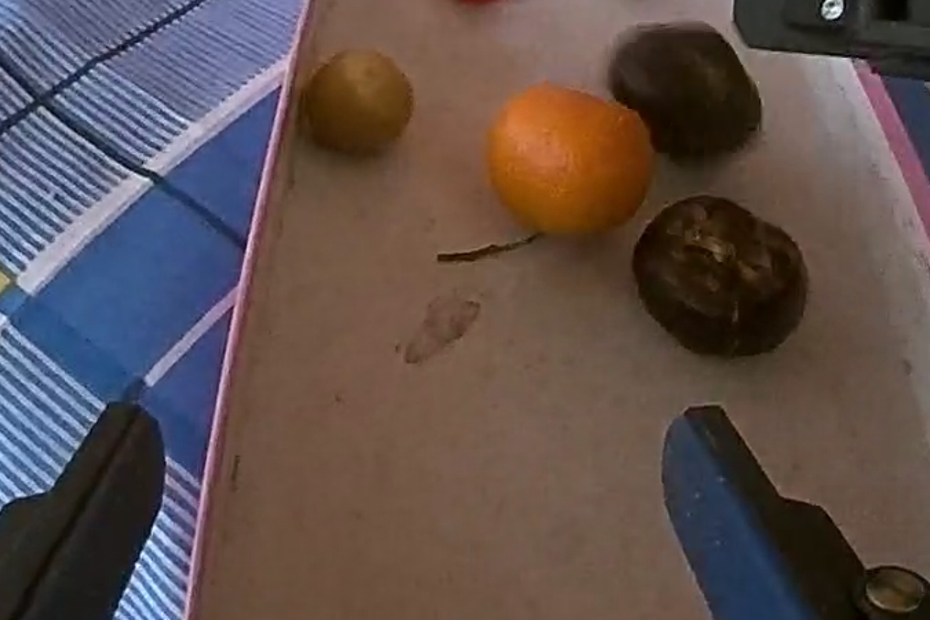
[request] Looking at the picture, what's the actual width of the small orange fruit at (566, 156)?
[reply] ~4.1 centimeters
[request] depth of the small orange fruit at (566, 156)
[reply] ~19.6 centimeters
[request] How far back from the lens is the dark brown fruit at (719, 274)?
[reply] ~19.1 centimeters
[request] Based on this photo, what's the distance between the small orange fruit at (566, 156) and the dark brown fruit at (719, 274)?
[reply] ~4.6 centimeters
